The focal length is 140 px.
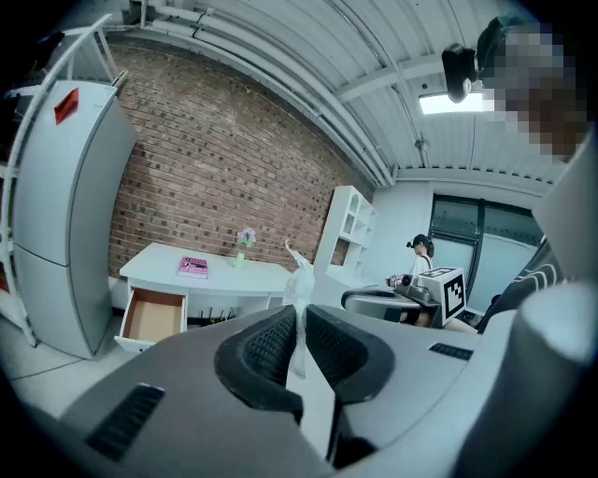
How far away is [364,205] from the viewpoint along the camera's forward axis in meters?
2.084

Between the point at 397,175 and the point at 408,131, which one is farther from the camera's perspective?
the point at 397,175

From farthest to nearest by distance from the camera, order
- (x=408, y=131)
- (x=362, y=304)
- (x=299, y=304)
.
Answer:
(x=408, y=131), (x=362, y=304), (x=299, y=304)

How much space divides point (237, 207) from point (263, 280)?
73.9cm

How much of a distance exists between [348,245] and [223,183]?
206.1 centimetres

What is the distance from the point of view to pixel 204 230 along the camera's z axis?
3.703ft

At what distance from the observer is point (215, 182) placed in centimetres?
110.7

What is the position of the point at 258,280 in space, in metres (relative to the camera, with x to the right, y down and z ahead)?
(-0.317, 0.315, 1.018)

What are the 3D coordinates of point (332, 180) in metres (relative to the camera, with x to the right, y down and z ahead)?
(0.470, -0.867, 1.973)

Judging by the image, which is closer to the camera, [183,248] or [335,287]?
[183,248]

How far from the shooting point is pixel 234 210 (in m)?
1.268

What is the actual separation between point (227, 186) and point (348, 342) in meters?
1.426

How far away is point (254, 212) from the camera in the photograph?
139.2cm

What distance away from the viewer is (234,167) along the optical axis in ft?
3.857

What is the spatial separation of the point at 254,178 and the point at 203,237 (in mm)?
752

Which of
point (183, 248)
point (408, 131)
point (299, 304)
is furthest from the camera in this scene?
point (408, 131)

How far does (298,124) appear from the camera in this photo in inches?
57.91

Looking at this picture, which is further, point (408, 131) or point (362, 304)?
point (408, 131)

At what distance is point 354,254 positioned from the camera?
2.270 metres

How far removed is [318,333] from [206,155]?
147.8 cm

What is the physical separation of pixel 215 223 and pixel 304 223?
41.23 inches

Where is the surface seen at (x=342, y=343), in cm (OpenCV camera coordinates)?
(2.4, 6.0, 6.9)

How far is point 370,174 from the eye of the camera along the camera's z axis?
7.747ft
